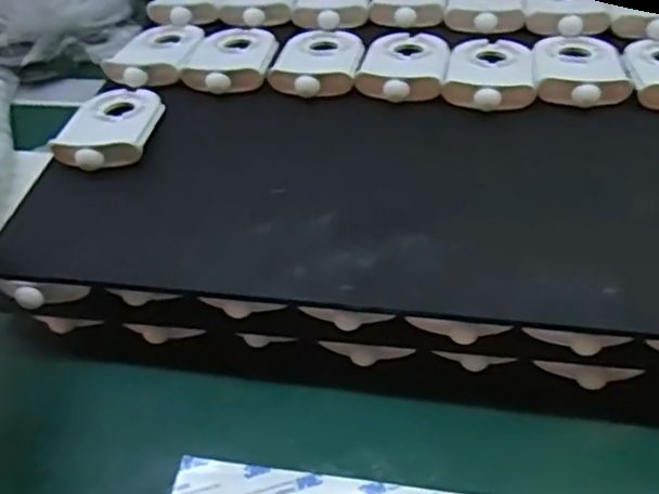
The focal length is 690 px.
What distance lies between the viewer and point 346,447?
1.170 ft

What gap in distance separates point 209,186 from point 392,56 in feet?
0.571

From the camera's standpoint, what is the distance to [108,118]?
468mm

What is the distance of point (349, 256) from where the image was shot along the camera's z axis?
0.373 metres

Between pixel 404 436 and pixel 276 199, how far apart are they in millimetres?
152

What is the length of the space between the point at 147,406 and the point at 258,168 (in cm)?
15.7

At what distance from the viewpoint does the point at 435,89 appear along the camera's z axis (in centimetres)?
46.4

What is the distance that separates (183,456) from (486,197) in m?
0.223

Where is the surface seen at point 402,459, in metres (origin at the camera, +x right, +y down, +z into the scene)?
(0.037, 0.108, 0.350)

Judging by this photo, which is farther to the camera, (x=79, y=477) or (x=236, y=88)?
(x=236, y=88)

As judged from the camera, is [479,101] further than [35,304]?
Yes

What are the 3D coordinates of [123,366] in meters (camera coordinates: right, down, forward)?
(-0.119, 0.069, 0.398)

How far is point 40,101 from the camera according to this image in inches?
25.16

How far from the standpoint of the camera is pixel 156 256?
0.395m

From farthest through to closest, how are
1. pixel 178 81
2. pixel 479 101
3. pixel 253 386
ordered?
pixel 178 81 → pixel 479 101 → pixel 253 386

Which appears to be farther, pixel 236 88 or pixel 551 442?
pixel 236 88

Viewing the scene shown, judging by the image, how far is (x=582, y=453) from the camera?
345 millimetres

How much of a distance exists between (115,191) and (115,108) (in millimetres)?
84

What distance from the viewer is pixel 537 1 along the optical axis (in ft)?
1.777

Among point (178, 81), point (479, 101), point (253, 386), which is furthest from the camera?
point (178, 81)

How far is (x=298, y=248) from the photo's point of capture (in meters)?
0.378

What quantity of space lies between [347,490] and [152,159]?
0.242m

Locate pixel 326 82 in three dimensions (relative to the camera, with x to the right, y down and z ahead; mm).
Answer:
(-2, -113, 474)
